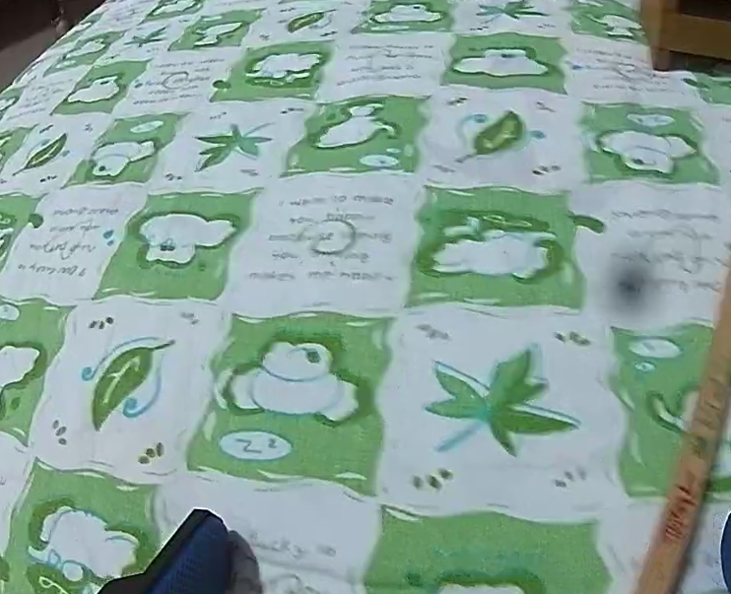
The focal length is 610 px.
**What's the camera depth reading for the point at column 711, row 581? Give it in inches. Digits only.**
3.6

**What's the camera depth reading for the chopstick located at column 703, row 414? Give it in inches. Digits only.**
4.5

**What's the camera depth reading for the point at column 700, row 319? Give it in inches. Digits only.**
5.1

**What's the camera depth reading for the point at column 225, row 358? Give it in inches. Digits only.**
5.7

